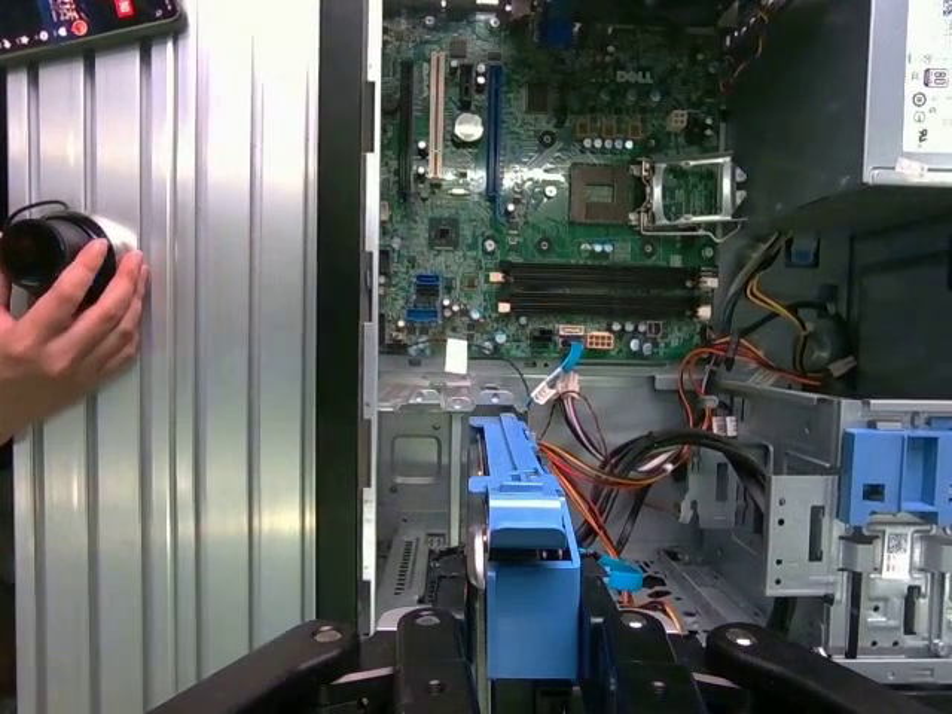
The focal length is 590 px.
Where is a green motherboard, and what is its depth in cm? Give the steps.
Location: (513, 249)
Endpoints: (544, 357), (552, 47)
Apparent span = √((552 − 544)² + (357 − 47)²) = 310 px
Actual span ≈ 22.0 cm
Depth = focal length × actual span ÷ apparent span = 590 × 22.0 ÷ 310 = 41.9 cm
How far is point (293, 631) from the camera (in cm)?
10.5
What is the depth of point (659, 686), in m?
0.09
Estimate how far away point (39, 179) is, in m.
0.42
